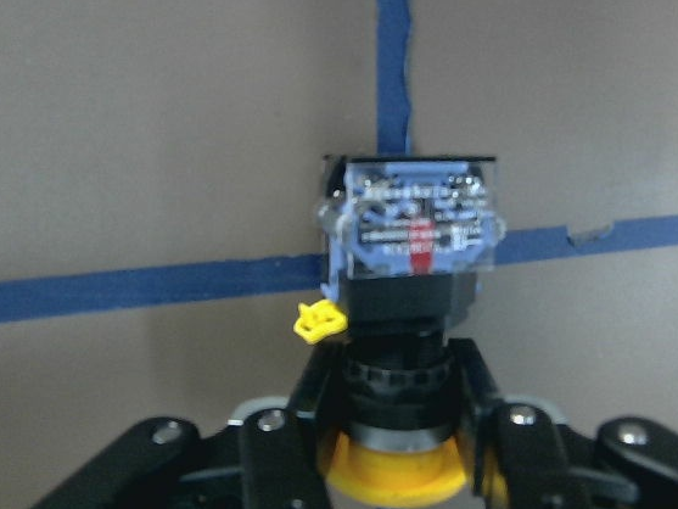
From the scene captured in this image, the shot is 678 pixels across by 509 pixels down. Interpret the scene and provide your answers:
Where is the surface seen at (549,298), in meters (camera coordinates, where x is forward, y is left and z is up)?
(0.169, -0.063, -0.013)

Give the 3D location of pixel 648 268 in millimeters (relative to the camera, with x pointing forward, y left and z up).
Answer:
(175, -96, -4)

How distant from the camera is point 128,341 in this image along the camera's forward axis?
0.142m

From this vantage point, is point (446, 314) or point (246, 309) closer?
point (446, 314)

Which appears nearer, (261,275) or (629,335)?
(261,275)

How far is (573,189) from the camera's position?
163 mm

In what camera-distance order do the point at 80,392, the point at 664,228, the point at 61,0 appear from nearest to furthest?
the point at 61,0 < the point at 80,392 < the point at 664,228

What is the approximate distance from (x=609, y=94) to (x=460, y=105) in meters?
0.046

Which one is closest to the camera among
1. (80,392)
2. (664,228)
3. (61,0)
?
(61,0)

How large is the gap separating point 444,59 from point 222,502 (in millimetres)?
114

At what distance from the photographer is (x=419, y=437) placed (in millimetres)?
126

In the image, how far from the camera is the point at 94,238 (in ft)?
0.442

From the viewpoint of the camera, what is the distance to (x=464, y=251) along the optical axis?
120mm

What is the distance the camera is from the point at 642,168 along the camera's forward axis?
166 millimetres

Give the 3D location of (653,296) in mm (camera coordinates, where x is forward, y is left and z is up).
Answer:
(178, -99, -13)

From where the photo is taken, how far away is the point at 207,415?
152 millimetres

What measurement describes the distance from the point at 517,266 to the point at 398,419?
64mm

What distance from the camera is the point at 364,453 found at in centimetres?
13.1

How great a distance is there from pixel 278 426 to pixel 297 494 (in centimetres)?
2.7

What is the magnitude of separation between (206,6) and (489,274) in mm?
102

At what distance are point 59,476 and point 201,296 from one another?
58mm

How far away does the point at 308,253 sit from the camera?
0.486 ft

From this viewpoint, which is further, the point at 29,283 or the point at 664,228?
the point at 664,228
